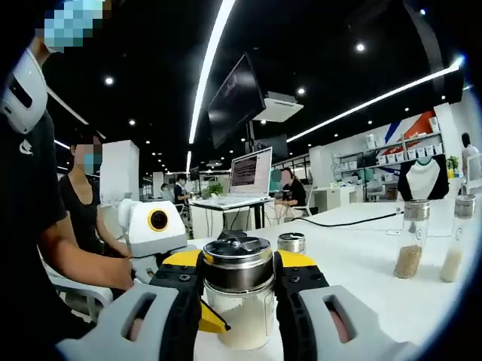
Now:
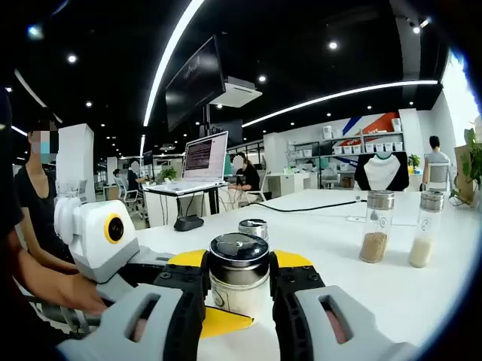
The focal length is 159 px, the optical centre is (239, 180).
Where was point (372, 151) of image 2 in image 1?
[414, 157]
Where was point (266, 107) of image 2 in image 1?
[309, 120]
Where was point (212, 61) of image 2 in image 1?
[248, 78]
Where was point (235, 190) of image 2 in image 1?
[281, 206]
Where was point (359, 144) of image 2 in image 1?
[402, 151]
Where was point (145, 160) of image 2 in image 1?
[192, 176]
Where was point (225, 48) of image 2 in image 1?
[260, 63]
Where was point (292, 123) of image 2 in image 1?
[336, 135]
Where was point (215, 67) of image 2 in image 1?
[252, 84]
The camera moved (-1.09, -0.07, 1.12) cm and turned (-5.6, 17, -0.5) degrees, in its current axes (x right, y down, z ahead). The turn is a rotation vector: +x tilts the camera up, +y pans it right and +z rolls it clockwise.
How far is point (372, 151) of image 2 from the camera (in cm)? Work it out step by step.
Match in image 1: (414, 157)
Lens distortion: too large to triangulate
Estimated depth ≈ 330.3 cm
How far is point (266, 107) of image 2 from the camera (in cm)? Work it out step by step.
Match in image 1: (309, 120)
Lens distortion: too large to triangulate
Estimated depth ≈ 434.5 cm
